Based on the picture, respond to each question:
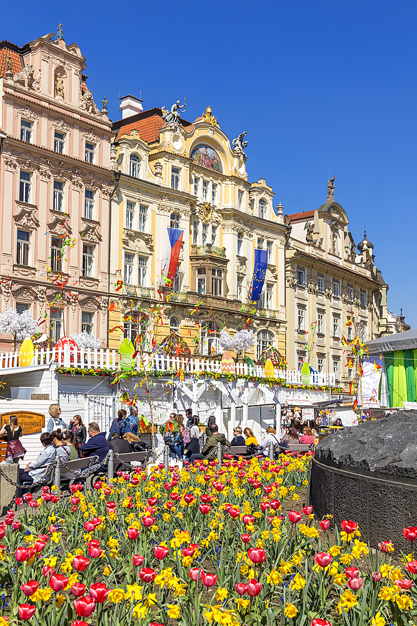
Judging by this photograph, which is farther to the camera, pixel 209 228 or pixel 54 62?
pixel 209 228

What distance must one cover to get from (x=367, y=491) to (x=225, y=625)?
349 centimetres

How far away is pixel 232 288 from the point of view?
1619 inches

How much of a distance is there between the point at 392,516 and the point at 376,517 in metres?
0.21

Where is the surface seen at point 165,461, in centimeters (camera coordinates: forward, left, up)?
(1156, 76, -263)

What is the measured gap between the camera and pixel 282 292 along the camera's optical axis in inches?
1789

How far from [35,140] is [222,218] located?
14.4m

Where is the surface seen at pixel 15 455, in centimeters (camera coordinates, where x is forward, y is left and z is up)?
(1282, 379, -280)

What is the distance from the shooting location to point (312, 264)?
161 feet

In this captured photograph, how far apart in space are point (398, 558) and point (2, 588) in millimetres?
3474

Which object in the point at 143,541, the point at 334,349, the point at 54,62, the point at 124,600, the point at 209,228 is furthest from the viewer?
the point at 334,349

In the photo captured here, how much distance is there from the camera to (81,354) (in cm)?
2203

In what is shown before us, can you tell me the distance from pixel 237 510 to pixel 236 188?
126ft

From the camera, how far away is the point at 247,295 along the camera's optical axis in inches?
1672

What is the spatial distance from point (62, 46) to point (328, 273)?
26987mm

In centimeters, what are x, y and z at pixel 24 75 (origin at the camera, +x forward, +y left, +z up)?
(3117, 879, 1134)

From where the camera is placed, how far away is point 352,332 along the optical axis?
175ft

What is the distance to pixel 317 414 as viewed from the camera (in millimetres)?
31266

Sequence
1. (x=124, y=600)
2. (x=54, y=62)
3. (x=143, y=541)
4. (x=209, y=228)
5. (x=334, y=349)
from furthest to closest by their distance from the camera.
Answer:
1. (x=334, y=349)
2. (x=209, y=228)
3. (x=54, y=62)
4. (x=143, y=541)
5. (x=124, y=600)

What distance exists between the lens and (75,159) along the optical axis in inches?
1287

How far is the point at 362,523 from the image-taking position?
648 centimetres

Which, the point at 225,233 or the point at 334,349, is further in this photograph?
the point at 334,349

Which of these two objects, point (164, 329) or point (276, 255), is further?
point (276, 255)
